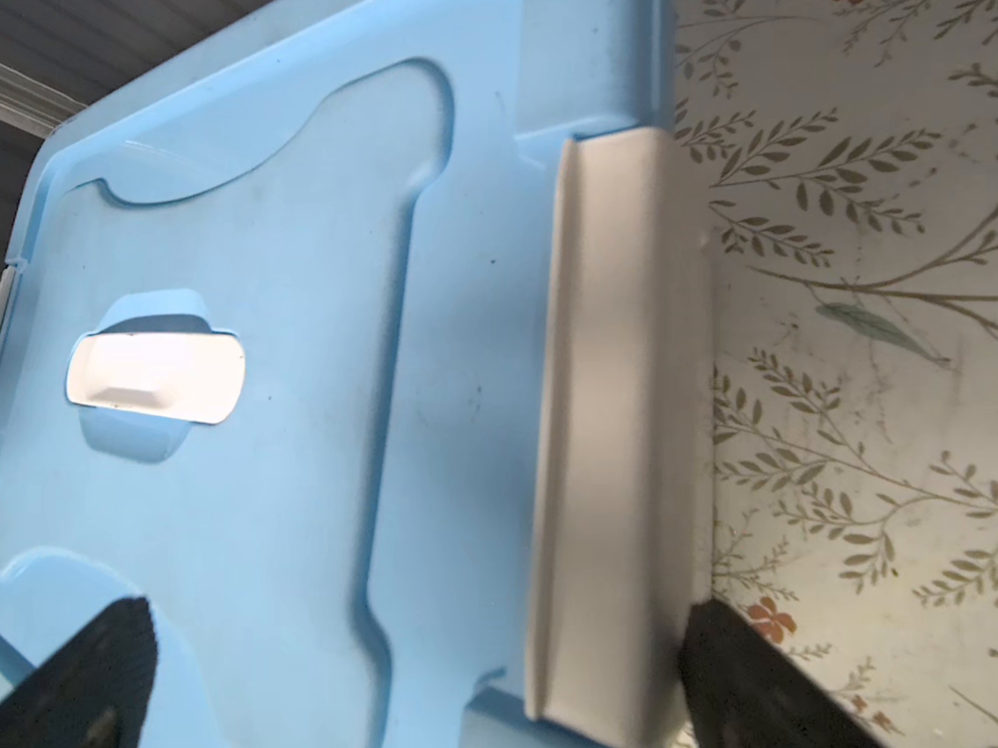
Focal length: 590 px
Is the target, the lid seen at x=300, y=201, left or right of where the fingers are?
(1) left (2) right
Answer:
(1) left
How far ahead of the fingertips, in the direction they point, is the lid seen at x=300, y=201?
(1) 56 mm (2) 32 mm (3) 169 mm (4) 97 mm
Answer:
(4) 97 mm
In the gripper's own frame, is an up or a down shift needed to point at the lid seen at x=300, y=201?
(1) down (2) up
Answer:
(2) up
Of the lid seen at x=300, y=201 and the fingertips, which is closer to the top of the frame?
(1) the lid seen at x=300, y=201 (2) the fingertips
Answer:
(1) the lid seen at x=300, y=201
